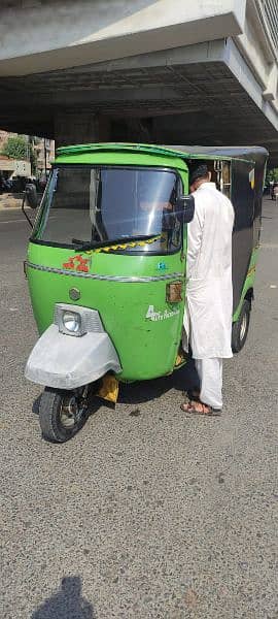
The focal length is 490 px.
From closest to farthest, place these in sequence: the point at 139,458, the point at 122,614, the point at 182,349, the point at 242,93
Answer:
the point at 122,614 → the point at 139,458 → the point at 182,349 → the point at 242,93

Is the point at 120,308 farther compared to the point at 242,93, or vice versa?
the point at 242,93

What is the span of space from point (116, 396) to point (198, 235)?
133cm

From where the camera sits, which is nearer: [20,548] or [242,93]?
[20,548]

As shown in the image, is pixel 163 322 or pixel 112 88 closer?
pixel 163 322

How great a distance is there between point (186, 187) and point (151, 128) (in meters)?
31.0

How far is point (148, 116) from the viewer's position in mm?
27359

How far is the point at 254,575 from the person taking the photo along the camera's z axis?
7.74ft

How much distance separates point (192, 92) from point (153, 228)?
2025cm

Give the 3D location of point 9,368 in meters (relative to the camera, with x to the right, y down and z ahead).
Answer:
(-1.23, 0.56, 4.68)

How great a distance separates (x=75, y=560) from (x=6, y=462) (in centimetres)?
97

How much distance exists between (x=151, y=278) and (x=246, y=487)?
1.44m

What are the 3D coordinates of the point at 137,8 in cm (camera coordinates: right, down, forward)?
(-5, -907, 1486)

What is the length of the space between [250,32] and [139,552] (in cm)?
2033

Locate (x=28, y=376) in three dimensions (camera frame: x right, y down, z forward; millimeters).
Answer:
(-713, 428, 3166)

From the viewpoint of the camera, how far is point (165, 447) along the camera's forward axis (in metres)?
3.42

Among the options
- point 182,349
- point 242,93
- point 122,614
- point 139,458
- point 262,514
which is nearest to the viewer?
point 122,614

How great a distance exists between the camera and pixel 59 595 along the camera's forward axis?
2.23m

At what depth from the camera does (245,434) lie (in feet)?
12.0

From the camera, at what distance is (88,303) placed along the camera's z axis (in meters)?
3.35

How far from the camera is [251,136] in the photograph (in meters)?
39.3

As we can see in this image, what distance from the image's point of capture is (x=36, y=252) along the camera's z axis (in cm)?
364

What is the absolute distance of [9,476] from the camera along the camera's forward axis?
3053 millimetres
